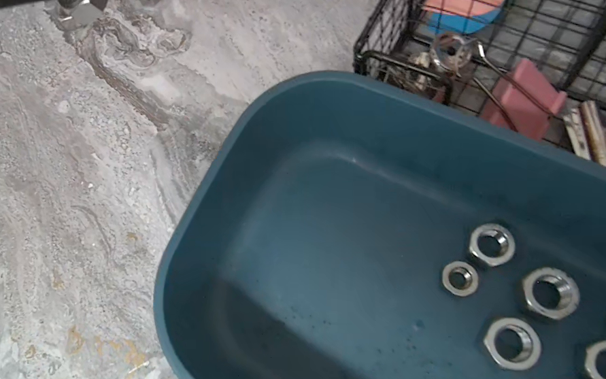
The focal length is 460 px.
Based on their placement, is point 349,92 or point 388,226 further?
point 388,226

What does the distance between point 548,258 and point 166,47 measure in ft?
0.909

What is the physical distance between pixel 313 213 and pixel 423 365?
0.323 feet

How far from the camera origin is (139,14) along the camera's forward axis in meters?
0.352

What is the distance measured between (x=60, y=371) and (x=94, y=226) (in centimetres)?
9.2

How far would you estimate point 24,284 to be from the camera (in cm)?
29.2

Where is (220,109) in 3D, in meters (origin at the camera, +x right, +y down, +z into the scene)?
(-0.060, -0.052, 0.319)

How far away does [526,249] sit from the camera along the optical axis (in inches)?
10.53

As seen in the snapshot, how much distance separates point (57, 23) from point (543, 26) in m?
0.351

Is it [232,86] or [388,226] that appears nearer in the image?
[388,226]

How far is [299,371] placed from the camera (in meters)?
0.258

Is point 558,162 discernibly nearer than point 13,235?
Yes

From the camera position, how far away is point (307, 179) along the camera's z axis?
0.293 meters

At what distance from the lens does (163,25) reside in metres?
0.346

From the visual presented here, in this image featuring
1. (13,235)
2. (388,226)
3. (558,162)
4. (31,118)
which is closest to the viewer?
(558,162)

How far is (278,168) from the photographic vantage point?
290 millimetres

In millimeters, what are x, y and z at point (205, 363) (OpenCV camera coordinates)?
(-52, 85, 230)

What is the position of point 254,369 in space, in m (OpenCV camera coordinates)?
(-0.029, 0.097, 0.257)

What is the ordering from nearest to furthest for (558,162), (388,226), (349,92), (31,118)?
1. (558,162)
2. (349,92)
3. (388,226)
4. (31,118)

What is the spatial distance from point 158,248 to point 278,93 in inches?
5.00

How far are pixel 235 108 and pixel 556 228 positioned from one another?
19.7cm

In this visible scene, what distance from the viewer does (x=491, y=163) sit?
0.243m

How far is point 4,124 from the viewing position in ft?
1.098
